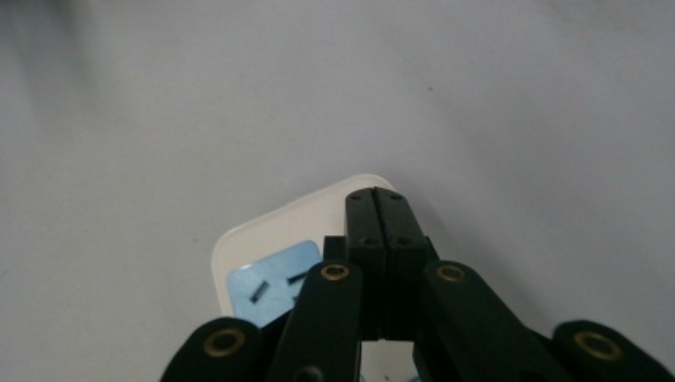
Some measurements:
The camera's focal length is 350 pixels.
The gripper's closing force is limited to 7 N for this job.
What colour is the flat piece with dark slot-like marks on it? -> The flat piece is light blue.
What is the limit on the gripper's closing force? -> The closing force is limited to 7 N.
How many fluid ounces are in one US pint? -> 16 US fluid ounces
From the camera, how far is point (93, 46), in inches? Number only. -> 8.3
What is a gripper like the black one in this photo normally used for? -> It is normally used for grasping and moving objects.
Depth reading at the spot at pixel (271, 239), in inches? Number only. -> 4.7
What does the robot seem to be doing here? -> It seems to be holding its gripper over a flat, rounded-corner object, perhaps about to pick something up.
